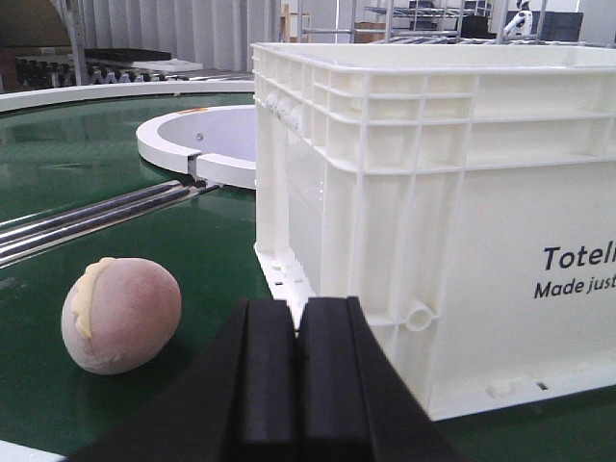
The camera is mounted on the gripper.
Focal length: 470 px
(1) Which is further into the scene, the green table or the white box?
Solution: The green table.
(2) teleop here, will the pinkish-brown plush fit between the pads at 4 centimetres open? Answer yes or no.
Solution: No.
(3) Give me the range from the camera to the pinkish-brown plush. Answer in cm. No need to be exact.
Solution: 32 centimetres.
